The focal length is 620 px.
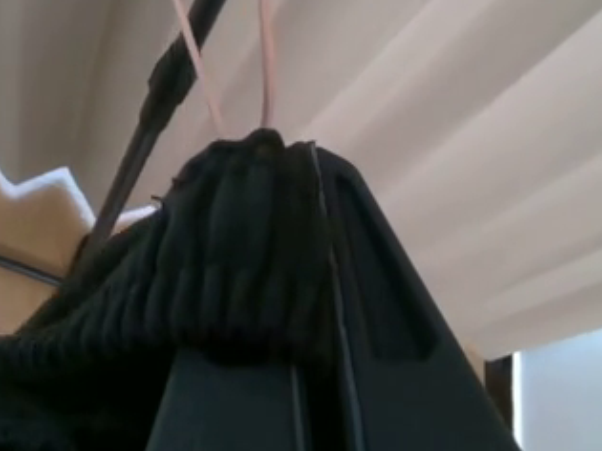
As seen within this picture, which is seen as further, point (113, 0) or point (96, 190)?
point (96, 190)

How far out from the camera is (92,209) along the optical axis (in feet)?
4.113

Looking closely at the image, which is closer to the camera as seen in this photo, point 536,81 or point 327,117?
point 536,81

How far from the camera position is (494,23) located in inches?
28.63

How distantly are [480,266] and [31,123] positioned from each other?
85.6 cm

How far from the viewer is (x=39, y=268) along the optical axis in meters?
1.190

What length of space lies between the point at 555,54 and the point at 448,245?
0.496 m

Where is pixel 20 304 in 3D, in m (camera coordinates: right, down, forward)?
(-0.537, 0.152, 1.151)

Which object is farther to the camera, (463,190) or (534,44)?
(463,190)

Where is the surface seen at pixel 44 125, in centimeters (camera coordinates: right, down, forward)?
(-45.2, -17.7, 105.5)

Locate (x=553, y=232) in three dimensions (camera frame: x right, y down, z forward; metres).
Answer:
(0.410, 0.010, 1.055)

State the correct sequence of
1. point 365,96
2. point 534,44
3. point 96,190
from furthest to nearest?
1. point 96,190
2. point 365,96
3. point 534,44

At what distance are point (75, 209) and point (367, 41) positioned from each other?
30.86 inches

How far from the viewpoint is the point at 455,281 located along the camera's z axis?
1281mm

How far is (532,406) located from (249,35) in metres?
1.041

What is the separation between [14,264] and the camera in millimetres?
1167

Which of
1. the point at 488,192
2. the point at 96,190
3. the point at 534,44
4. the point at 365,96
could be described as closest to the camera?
the point at 534,44

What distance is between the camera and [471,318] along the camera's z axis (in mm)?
1411

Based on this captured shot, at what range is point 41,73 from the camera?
0.911m

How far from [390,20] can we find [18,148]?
2.341 ft

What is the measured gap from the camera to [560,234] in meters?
1.058

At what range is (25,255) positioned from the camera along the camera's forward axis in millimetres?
1191

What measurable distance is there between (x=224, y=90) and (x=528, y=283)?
69.3 cm
